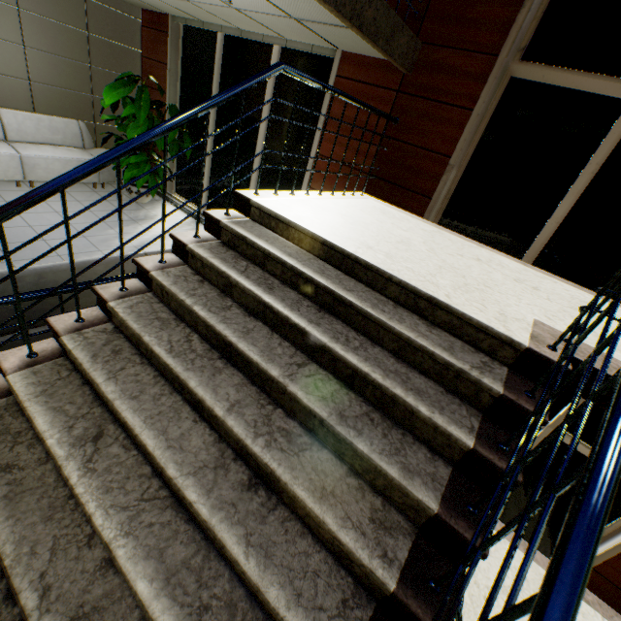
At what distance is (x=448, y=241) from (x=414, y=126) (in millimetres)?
1633

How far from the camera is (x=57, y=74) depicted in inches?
228

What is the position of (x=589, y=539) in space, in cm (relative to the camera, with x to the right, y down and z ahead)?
(60, 49, 67)

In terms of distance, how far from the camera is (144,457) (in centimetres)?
169

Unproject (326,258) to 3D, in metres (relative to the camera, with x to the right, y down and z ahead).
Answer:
(0.12, -0.40, 2.38)

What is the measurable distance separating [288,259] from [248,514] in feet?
5.08

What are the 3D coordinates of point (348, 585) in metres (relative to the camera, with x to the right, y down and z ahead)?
(0.16, 1.17, 1.33)

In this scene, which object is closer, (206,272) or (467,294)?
(467,294)

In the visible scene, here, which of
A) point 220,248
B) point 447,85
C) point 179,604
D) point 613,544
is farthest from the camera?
point 613,544

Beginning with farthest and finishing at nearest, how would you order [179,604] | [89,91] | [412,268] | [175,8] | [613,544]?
1. [89,91]
2. [175,8]
3. [613,544]
4. [412,268]
5. [179,604]

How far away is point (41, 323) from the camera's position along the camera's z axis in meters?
2.33

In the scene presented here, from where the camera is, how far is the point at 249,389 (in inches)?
72.2

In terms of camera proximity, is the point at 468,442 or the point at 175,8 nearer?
the point at 468,442

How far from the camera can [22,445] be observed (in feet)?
5.70

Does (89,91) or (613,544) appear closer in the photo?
(613,544)

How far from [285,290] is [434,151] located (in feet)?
9.83

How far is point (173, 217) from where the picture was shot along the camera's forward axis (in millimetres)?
6355

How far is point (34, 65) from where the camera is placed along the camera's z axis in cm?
551

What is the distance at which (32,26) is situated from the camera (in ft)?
17.3

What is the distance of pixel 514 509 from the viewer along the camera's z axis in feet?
15.4

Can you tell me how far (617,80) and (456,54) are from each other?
153 centimetres

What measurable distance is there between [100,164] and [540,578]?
6598 mm

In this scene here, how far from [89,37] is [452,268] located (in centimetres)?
790
